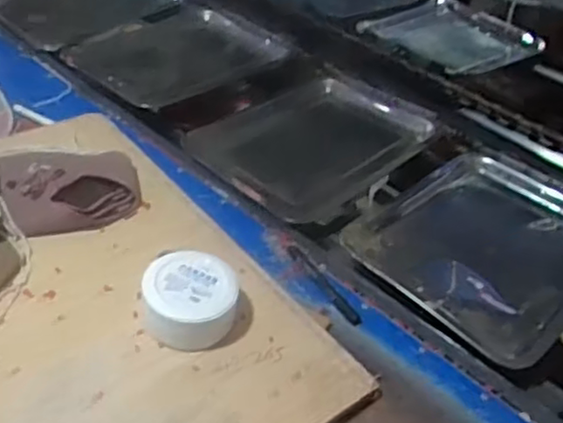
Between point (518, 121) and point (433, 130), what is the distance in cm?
18.1

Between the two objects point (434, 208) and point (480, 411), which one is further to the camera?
point (434, 208)

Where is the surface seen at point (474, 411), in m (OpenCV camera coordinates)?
(0.208, 0.216, 0.743)

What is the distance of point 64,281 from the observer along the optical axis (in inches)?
30.24

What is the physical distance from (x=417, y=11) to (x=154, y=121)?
77.0 centimetres

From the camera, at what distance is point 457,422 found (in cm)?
73.1

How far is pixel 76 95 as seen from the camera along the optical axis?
3.722 feet

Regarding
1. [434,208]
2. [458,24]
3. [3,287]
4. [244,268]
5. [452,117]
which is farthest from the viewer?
[458,24]

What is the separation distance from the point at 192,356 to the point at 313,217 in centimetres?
28.2

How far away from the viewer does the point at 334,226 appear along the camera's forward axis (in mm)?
899

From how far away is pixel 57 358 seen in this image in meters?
0.692

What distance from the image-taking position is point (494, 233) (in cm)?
101.0

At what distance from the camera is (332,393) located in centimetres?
70.1

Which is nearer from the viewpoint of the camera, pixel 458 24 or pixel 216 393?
pixel 216 393

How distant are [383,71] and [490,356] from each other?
0.688 meters

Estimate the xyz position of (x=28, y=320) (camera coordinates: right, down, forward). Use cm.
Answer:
(-27.4, 11.8, 72.2)

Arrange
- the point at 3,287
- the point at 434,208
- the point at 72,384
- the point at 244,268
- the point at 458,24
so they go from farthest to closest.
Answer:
the point at 458,24, the point at 434,208, the point at 244,268, the point at 3,287, the point at 72,384

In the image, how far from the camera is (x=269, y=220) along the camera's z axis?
926 mm

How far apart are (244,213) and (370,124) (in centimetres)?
30.0

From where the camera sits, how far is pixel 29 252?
0.788 m

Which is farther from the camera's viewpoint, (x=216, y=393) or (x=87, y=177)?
(x=87, y=177)

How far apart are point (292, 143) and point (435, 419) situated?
0.487 meters

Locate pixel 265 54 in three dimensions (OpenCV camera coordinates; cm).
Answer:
(-3.0, -29.9, 129.1)
